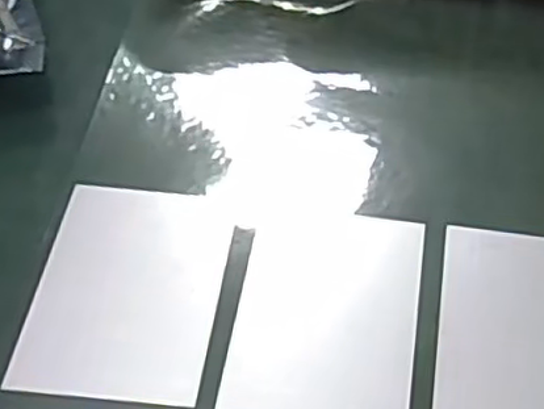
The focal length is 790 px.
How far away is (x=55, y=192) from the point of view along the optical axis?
0.397m

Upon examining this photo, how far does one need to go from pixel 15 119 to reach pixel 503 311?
0.261 m

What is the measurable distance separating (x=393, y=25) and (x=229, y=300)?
0.610ft

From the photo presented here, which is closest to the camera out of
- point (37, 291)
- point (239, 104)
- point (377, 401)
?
point (377, 401)

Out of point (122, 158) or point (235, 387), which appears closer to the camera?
point (235, 387)

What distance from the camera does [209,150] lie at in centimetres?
40.4

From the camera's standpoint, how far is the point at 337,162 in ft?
1.322

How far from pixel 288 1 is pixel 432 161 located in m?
0.133

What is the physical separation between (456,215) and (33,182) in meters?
0.204

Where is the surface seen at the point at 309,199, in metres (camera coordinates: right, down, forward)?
(0.019, -0.003, 0.394)

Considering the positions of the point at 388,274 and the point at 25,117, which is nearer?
the point at 388,274

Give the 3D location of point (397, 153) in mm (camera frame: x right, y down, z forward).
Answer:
(65, -26, 400)

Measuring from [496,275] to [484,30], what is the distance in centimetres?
15.6

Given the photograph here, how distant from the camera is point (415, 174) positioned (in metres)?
0.392

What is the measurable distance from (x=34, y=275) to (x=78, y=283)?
0.063 ft

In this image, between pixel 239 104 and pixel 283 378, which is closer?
pixel 283 378

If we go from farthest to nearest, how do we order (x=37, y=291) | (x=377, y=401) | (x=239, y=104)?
(x=239, y=104)
(x=37, y=291)
(x=377, y=401)

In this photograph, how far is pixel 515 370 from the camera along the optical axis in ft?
1.114

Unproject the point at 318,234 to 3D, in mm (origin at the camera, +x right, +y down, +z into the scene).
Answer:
(23, 14, 384)

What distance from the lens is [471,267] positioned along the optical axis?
0.362 m

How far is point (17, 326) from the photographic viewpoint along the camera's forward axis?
1.197ft

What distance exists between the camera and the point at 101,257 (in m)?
0.382

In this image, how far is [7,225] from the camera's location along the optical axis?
1.271 ft
